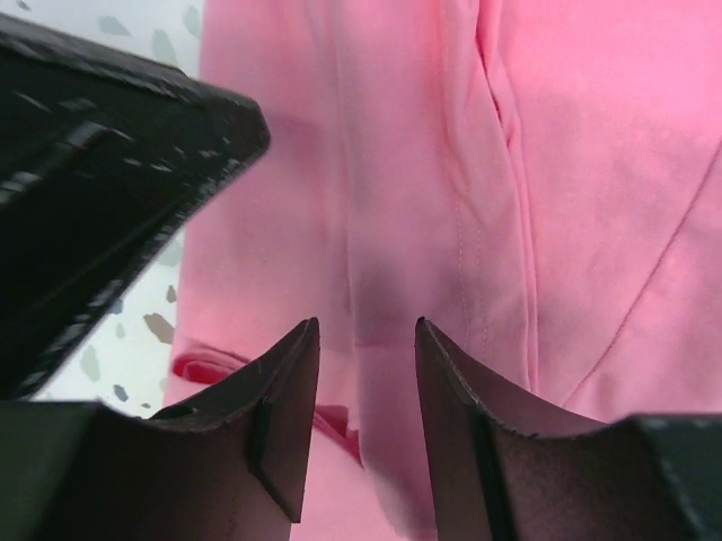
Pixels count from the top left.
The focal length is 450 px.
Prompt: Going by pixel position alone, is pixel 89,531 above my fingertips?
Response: no

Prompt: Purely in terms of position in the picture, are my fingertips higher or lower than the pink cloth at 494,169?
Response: lower

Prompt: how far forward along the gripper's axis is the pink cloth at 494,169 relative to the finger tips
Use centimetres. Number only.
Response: 2.9

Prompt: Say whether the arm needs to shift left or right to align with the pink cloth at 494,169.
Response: right

